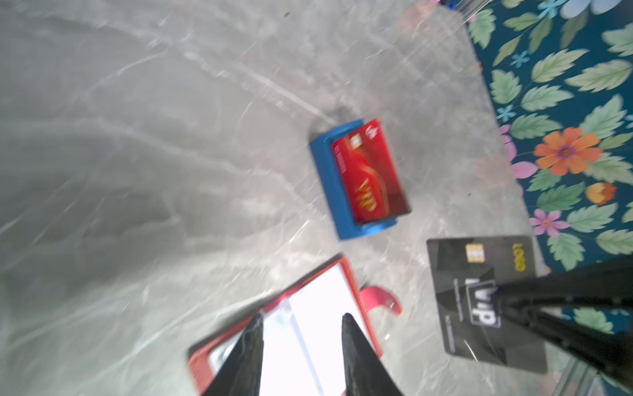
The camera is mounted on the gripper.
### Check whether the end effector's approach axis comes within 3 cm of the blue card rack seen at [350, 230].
No.

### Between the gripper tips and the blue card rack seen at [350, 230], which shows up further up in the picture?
The blue card rack seen at [350, 230].

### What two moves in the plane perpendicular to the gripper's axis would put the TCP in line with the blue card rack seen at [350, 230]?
Right by 4.4 cm / down by 3.9 cm.

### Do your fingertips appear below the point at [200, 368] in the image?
No.

